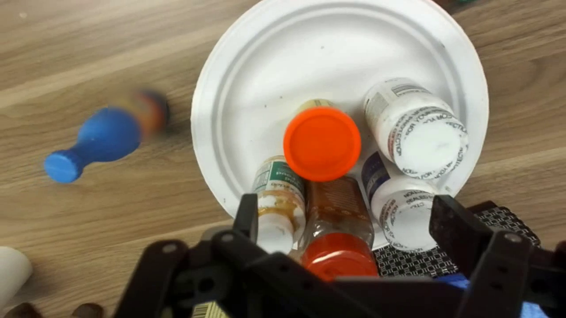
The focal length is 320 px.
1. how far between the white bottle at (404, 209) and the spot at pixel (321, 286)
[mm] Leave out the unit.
124
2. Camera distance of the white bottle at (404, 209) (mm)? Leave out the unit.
192
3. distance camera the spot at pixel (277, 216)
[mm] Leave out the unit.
200
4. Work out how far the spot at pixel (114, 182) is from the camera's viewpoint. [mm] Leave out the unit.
295
